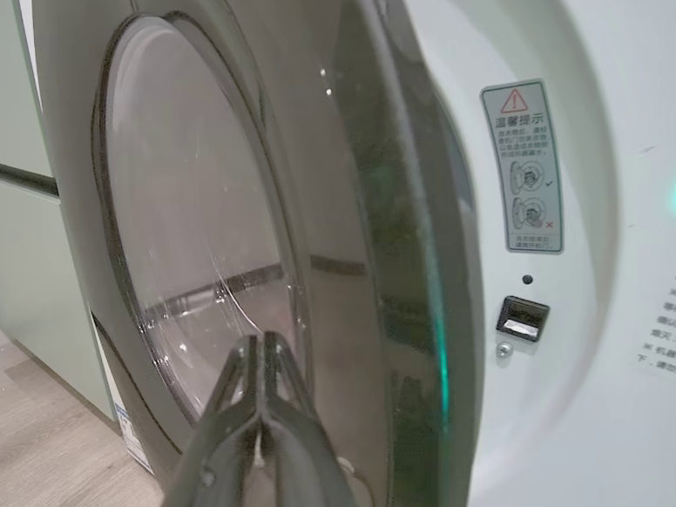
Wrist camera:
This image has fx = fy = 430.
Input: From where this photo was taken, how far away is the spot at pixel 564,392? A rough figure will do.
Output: 238 mm
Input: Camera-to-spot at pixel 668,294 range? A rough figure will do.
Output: 193 mm
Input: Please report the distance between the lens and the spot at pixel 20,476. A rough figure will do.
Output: 624 mm
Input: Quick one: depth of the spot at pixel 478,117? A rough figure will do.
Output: 223 mm
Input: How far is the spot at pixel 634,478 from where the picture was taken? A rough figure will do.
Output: 223 mm
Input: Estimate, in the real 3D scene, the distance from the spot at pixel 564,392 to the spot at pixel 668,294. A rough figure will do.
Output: 73 mm
